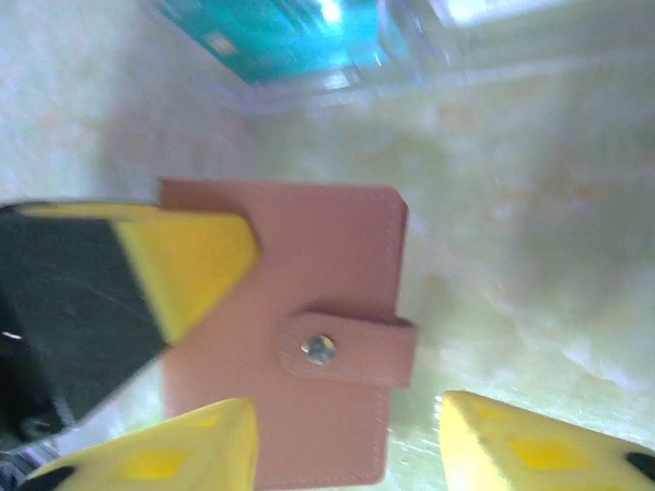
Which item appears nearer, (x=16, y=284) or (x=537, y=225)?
(x=16, y=284)

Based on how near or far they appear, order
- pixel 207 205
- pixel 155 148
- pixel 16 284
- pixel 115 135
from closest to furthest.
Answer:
pixel 16 284, pixel 207 205, pixel 155 148, pixel 115 135

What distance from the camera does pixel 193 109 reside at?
24.1cm

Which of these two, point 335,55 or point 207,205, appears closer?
point 207,205

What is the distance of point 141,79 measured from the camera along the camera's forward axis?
0.888 feet

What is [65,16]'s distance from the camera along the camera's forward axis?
0.330m

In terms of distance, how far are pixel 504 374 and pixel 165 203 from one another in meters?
0.126

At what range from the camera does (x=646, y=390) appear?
0.121 metres

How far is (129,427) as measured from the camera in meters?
0.297

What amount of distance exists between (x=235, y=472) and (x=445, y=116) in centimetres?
13.2

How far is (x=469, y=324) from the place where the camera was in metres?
0.152

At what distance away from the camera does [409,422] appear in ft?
0.550

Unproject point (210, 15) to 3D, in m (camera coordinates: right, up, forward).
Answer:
(-0.045, 0.088, 0.165)

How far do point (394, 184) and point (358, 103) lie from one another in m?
0.038

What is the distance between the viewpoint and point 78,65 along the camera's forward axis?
1.050 feet

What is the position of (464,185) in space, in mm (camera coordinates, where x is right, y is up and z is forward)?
(49, 22, 151)

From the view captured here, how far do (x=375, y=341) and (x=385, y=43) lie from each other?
107 mm

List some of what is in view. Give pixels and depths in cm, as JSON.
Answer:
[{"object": "pink card holder", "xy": [315, 280], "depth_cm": 13.5}, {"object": "blurred teal card", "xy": [282, 23], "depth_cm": 15.8}]
